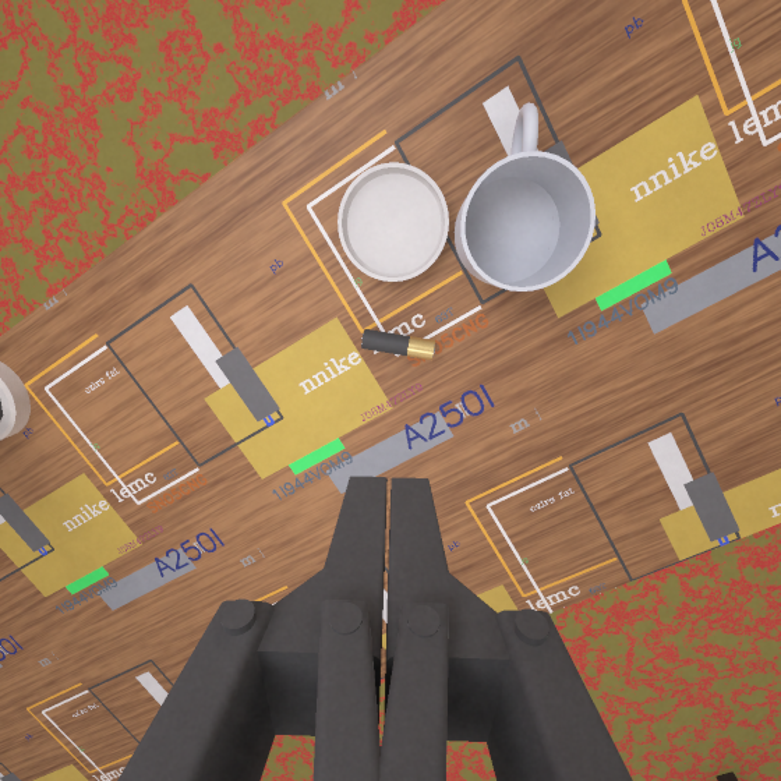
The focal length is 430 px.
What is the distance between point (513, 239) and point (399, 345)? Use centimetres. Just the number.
13.1

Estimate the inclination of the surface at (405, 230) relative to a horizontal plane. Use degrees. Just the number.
0

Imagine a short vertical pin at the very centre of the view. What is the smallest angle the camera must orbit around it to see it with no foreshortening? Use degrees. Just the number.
73

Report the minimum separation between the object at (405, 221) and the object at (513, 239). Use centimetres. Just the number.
0.6

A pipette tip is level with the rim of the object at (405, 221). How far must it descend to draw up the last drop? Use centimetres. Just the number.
1.1

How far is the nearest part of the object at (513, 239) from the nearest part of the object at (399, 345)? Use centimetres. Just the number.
6.5

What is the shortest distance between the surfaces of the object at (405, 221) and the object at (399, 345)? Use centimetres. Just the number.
4.5

